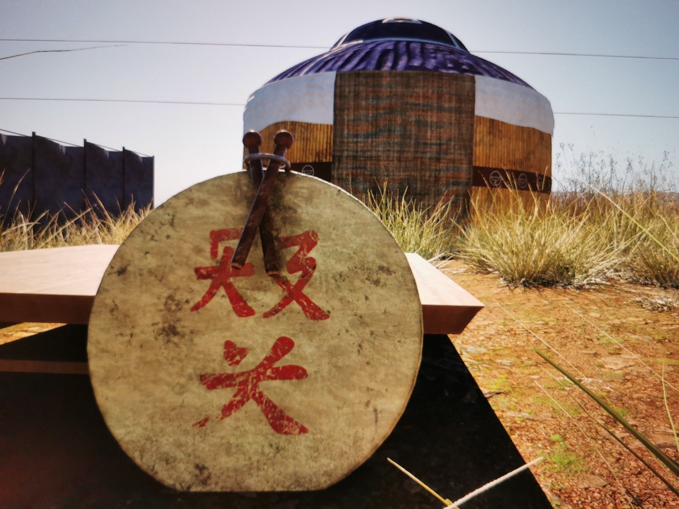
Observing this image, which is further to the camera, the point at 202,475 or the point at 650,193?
the point at 650,193

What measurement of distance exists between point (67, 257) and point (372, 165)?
4035 mm

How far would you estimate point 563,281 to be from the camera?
2918 mm

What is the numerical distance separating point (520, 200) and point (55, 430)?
3.49 meters

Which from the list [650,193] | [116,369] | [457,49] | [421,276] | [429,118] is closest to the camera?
[116,369]

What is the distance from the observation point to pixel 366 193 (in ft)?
17.4

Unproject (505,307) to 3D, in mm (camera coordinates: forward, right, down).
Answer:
(2488, 1038, 332)

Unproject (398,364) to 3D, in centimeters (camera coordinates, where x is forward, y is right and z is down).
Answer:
(79, 12, 22)

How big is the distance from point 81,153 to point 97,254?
22.6 ft

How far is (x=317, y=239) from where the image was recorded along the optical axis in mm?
810

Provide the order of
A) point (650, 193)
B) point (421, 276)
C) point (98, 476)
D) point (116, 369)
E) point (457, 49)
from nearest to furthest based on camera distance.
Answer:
point (116, 369), point (98, 476), point (421, 276), point (650, 193), point (457, 49)

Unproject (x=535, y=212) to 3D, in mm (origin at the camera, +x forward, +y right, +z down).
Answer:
(3344, 1656, -352)

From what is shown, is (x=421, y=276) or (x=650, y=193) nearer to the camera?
(x=421, y=276)

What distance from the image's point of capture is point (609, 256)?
3041 millimetres

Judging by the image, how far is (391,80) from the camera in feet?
17.4

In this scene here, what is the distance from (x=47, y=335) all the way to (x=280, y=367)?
1776mm

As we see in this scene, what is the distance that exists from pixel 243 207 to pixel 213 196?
7cm

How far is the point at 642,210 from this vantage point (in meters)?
3.80

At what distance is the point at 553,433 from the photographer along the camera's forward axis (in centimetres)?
121

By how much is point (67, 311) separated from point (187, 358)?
18.5 inches

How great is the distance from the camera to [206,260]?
782mm

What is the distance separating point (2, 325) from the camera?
1.30 m

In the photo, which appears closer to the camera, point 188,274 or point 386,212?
point 188,274
